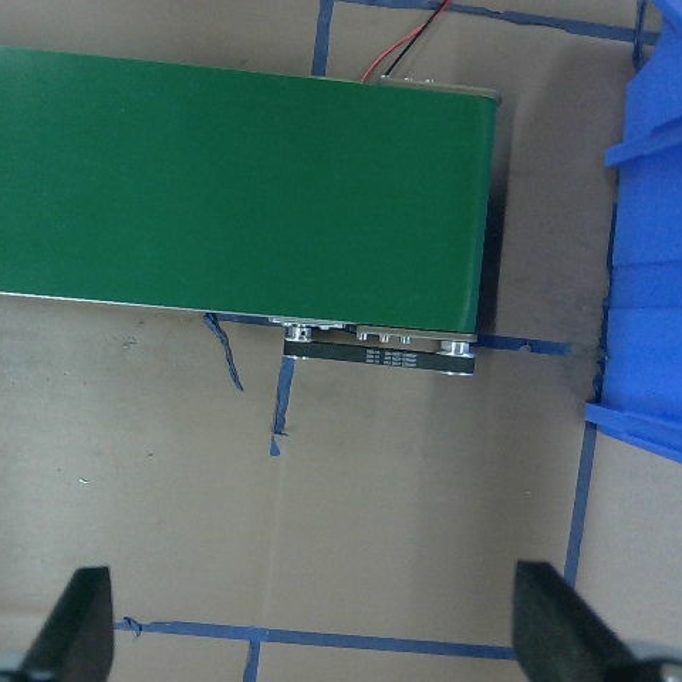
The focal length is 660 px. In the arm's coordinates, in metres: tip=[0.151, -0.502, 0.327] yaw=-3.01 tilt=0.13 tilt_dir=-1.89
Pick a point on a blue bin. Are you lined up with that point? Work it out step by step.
Blue bin: at (657, 397)
Spot straight below the gripper: (253, 422)
Error right in the image ≈ 0.261 m
Error up in the image ≈ 0.016 m
Image right, in the arm's axes = (cos(yaw), sin(yaw)) = (cos(-3.01), sin(-3.01)) = (-0.991, -0.131)
Image up, in the arm's axes = (-sin(yaw), cos(yaw)) = (0.131, -0.991)
Move = error right × image right + error up × image up = 0.261 × (-0.991, -0.131) + 0.016 × (0.131, -0.991) = (-0.257, -0.050) m
Goal = tip + move = (0.151, -0.502) + (-0.257, -0.050) = (-0.106, -0.552) m
Distance to move = √((-0.257)² + (-0.050)²) = 0.262 m
Lined up (within 0.02 m)? 0.262 ≥ 0.02, so no
